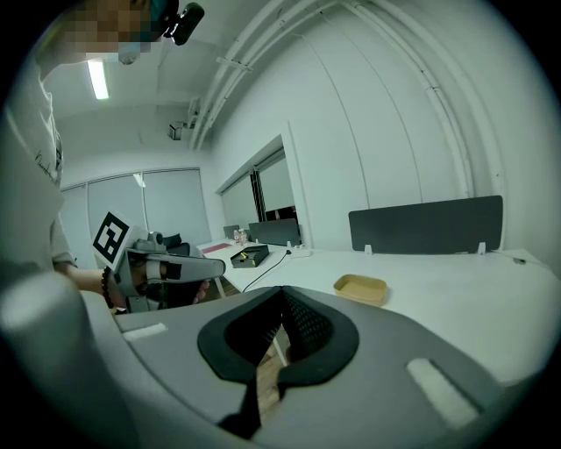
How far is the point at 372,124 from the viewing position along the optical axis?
0.58m

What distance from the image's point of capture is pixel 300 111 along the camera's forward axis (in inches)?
35.62

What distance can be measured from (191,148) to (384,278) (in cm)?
351.0

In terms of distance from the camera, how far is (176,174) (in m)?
2.15

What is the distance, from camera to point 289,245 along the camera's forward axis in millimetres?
1126

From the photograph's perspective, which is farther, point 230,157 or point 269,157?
point 230,157

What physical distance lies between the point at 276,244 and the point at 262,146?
1020 millimetres

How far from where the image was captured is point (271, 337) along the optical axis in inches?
3.40

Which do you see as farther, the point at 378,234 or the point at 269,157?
the point at 269,157

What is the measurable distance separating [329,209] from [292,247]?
0.44 m

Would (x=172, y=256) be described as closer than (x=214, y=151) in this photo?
Yes

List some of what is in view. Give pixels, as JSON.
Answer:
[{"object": "worktop", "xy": [465, 303]}]

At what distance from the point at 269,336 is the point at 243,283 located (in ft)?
2.12

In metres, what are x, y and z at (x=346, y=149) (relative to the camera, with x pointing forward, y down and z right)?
(0.737, -0.464, 0.416)

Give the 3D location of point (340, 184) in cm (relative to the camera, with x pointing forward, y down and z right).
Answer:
(81.9, -24.8, 39.0)

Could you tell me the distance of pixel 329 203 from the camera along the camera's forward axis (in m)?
0.91

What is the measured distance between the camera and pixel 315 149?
89.6 cm

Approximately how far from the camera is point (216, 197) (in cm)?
265.7
